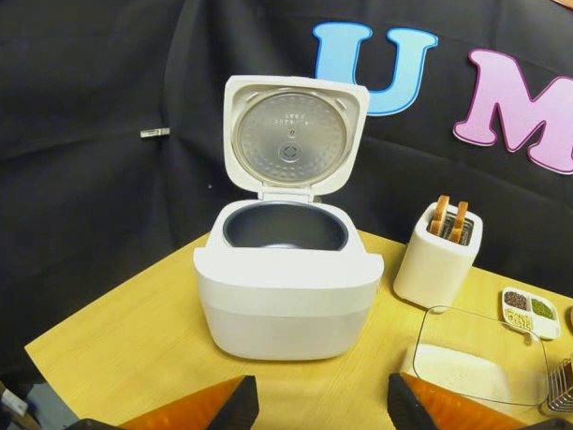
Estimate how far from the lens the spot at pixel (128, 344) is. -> The depth of the spot at pixel (128, 344) is 388mm.
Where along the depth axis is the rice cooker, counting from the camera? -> Relative to the camera, the rice cooker sits at a depth of 298mm.
